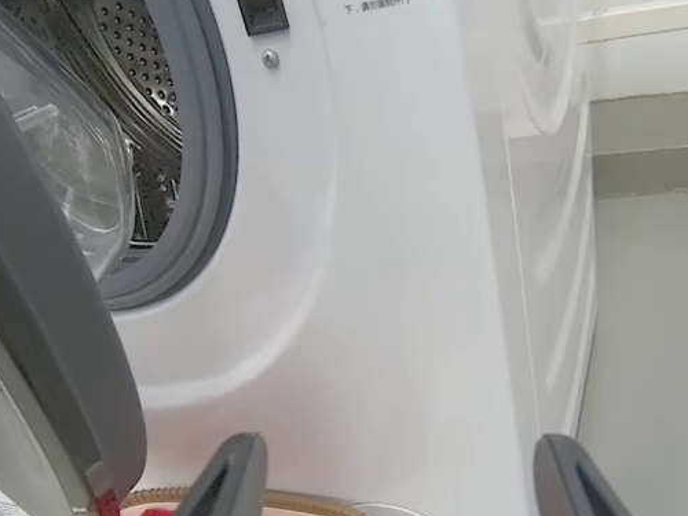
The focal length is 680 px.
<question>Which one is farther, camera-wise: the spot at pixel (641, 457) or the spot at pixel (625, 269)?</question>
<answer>the spot at pixel (625, 269)</answer>
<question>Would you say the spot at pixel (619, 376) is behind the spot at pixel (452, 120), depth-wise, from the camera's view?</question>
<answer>yes</answer>
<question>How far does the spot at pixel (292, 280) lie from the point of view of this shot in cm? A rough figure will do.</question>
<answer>41 cm</answer>
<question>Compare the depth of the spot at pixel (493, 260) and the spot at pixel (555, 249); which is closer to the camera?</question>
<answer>the spot at pixel (493, 260)</answer>
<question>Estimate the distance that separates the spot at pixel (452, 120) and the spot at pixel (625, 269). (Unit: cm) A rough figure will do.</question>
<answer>67 cm</answer>
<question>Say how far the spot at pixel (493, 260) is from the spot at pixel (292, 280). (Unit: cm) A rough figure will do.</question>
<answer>13 cm</answer>
